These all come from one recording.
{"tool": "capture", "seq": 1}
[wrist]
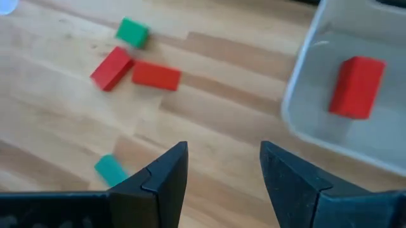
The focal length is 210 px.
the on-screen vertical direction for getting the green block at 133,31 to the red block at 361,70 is down
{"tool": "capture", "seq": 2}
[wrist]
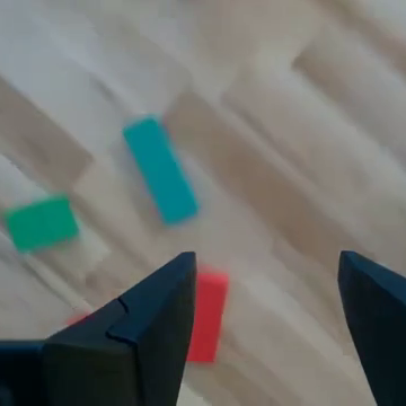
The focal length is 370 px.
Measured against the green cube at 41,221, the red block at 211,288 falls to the right in the image.
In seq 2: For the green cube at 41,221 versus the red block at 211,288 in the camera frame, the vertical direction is up.
